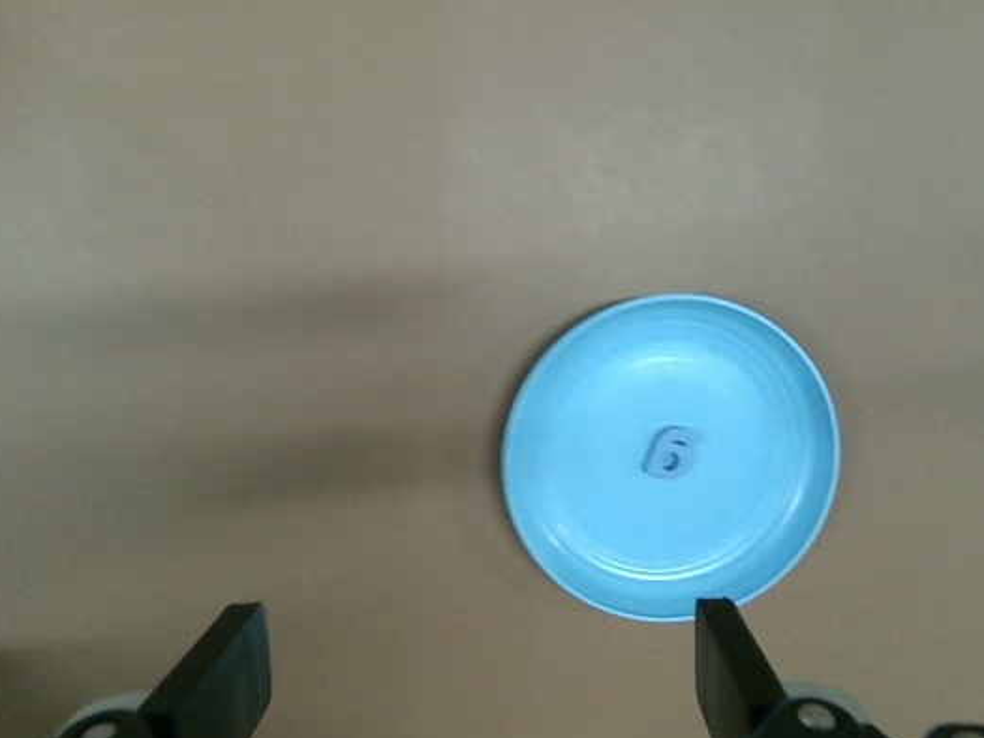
**Tell me the distance from the viewpoint to the blue plate at (671, 445). Use cm.**
Depth: 43.5 centimeters.

**Give your best guess for how wide the blue plate at (671, 445) is. Use cm.**
About 19.7 centimeters, judging by the image.

